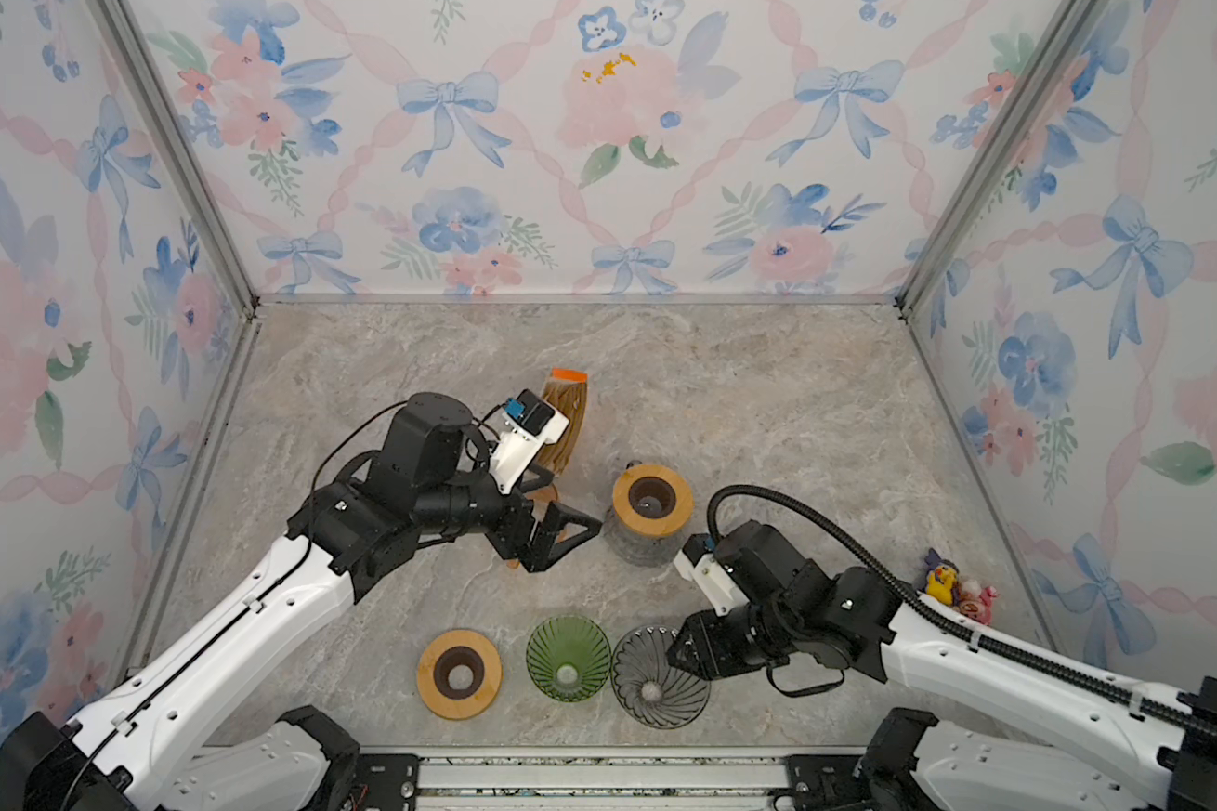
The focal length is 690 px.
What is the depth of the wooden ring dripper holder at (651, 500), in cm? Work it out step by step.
True size: about 9.7 cm
Edges: (625, 526), (677, 474)
Size in the image = sqrt((677 - 625)^2 + (526 - 474)^2) = 74 px
Distance from the camera = focal length * true size / size in the image = 690 * 9.7 / 74 = 90.4 cm
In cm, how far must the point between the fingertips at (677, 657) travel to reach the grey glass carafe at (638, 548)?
14.4
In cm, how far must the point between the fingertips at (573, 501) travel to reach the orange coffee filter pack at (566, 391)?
30.8
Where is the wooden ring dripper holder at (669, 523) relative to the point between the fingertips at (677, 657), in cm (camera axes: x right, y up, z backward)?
0.1, 14.2, -5.5
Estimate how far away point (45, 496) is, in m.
0.757
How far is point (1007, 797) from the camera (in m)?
0.567
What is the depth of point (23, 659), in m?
0.725
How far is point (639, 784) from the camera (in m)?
0.769
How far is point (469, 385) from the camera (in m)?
1.133
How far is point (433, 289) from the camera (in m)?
1.267
